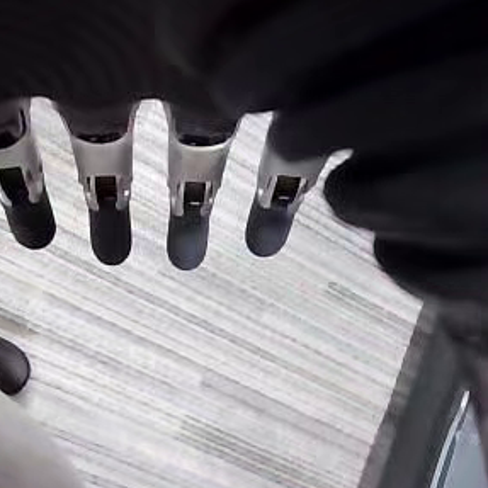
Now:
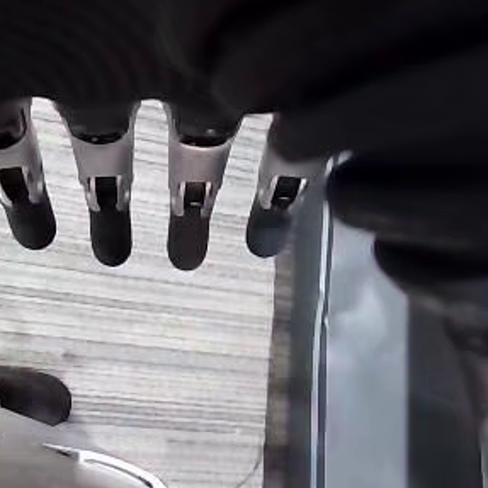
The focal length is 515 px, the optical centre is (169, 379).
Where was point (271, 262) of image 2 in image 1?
[399, 360]
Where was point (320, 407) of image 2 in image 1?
out of view
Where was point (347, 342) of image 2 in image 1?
[469, 461]
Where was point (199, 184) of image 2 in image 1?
on the gripper
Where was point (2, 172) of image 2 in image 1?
on the gripper
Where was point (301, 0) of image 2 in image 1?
on the gripper
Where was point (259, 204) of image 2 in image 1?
on the gripper
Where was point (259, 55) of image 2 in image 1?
on the gripper
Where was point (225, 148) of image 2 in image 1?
on the gripper
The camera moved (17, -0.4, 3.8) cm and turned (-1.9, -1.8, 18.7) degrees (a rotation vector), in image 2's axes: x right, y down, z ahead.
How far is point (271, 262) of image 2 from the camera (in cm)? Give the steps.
Match in image 1: (399, 360)
Lens distortion: small
Corrected for the turn = (399, 360) rotated by (1.9, 1.8, -18.7) degrees = (398, 266)
Parallax in x = 398 - 271 = 127 px
Pixels from centre = 398 - 169 = 229 px
Depth = (focal length × move right - pixels from centre × move ahead) / parallax = (515 × 17 - 229 × 3.8) / 127 = (8755 - 870.2) / 127 = 7884.8 / 127 = 62.1 cm
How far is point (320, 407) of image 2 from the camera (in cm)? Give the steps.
Match in image 1: out of view, so can't triangulate
Depth by eye ≈ 49.1 cm
